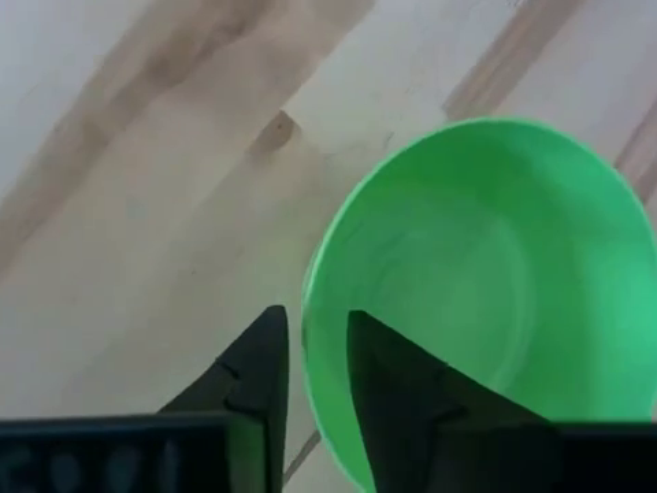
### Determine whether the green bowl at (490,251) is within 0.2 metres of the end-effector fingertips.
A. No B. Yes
B

